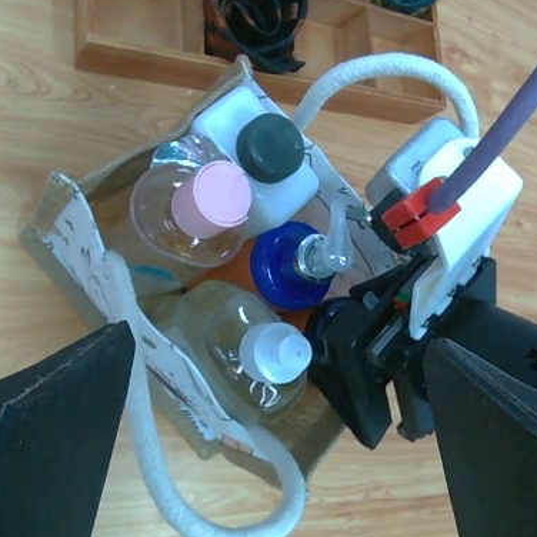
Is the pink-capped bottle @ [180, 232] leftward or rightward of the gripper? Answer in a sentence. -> In the photo, the pink-capped bottle @ [180, 232] is found to the left of the gripper.
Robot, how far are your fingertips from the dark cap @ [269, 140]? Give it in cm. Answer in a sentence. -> The dark cap @ [269, 140] lies roughly 16.8 cm from the fingertips.
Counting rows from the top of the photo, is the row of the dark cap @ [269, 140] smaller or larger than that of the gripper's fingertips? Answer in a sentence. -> The row number is smaller for the dark cap @ [269, 140].
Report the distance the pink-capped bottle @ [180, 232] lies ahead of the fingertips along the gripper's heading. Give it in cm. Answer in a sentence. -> Counting only the direction the gripper points, the pink-capped bottle @ [180, 232] is ahead of the jaw tips by 10.7 cm.
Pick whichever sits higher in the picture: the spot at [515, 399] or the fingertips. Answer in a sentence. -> In the picture, the fingertips appear higher than the spot at [515, 399].
